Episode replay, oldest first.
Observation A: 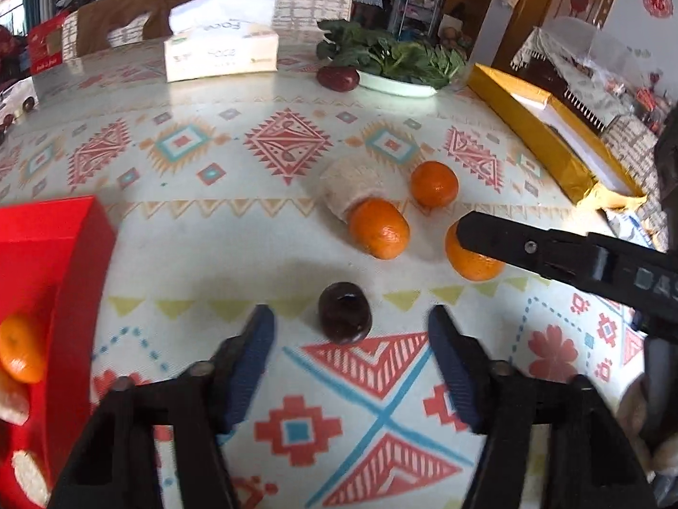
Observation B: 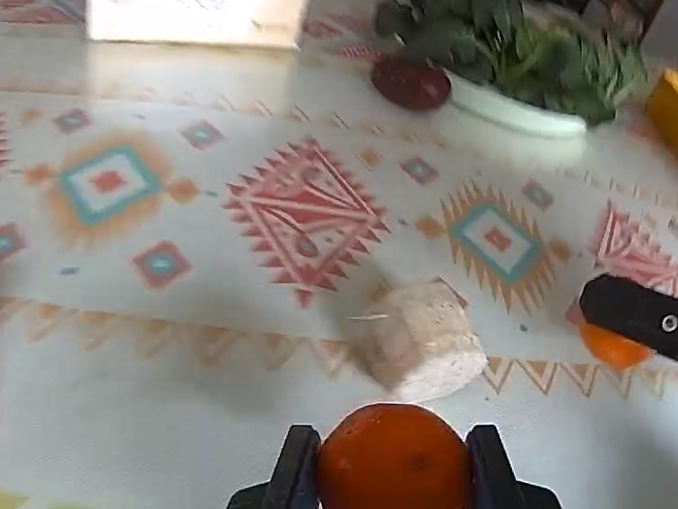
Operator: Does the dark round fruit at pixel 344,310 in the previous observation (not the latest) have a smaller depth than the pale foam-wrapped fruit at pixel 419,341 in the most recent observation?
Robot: yes
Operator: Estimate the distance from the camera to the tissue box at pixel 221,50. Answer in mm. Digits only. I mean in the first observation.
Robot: 268
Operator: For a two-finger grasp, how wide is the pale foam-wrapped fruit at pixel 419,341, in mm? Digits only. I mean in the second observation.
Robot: 40
